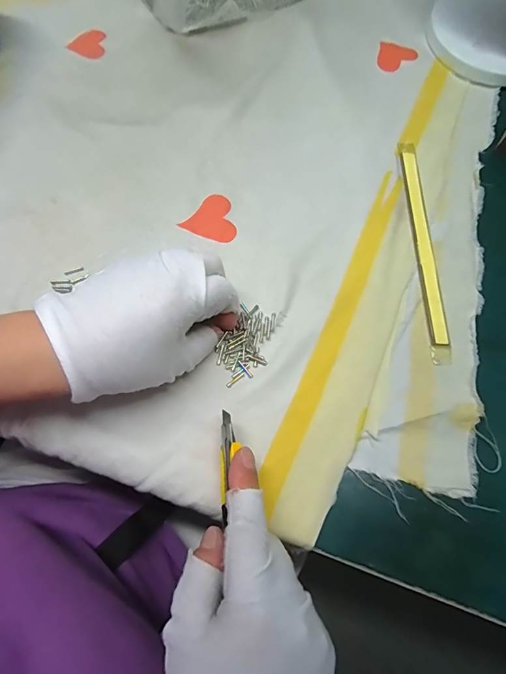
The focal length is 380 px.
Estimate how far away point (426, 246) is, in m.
0.310
